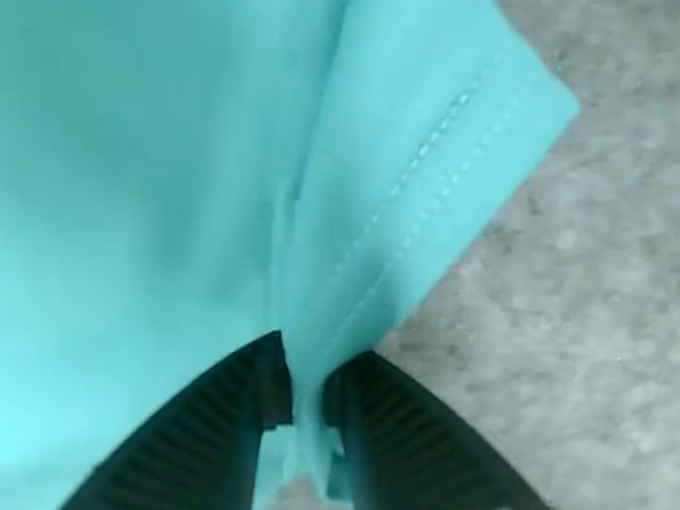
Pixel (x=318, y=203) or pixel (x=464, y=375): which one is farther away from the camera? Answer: pixel (x=464, y=375)
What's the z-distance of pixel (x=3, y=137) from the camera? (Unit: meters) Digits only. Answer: 0.121
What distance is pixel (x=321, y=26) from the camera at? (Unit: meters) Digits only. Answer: 0.114
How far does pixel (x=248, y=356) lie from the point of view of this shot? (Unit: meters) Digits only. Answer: 0.120
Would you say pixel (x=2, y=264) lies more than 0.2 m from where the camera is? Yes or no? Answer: No
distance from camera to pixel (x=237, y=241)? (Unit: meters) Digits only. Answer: 0.132
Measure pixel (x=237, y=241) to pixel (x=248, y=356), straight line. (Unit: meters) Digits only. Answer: 0.026
